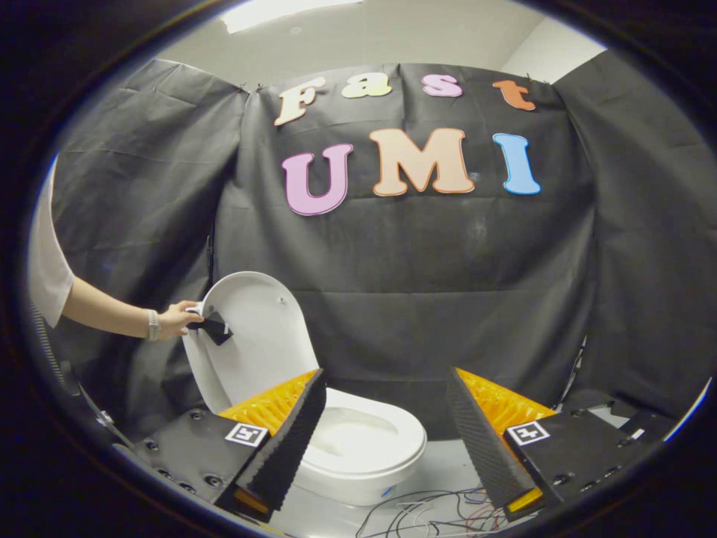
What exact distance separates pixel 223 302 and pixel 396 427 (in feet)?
1.691

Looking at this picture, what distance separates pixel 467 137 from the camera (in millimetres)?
684

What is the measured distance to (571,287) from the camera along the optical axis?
0.625 metres

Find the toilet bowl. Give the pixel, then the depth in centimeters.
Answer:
[364, 441], 45.9 centimeters

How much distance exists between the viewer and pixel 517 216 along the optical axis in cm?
67.4

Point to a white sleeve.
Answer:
(47,261)

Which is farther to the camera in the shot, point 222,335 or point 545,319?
point 545,319

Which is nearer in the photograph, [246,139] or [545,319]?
[545,319]

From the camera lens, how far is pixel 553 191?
0.623 metres

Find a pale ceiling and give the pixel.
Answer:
[372,37]

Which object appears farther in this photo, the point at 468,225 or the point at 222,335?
the point at 468,225

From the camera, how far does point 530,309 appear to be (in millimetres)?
685

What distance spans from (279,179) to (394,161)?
47.9 cm

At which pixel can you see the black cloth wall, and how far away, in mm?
(432, 299), 782 mm

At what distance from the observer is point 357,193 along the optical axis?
819 mm

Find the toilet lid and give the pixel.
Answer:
(260,336)

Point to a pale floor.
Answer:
[443, 467]

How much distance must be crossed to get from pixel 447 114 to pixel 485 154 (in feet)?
0.775

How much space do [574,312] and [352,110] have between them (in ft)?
4.065

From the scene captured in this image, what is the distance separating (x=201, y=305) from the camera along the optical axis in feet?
1.529

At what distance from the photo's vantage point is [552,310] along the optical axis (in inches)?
25.54

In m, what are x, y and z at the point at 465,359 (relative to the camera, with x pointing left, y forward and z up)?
(-0.371, 0.749, -0.369)

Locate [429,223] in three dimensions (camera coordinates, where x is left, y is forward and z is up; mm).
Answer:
(-225, 758, 173)
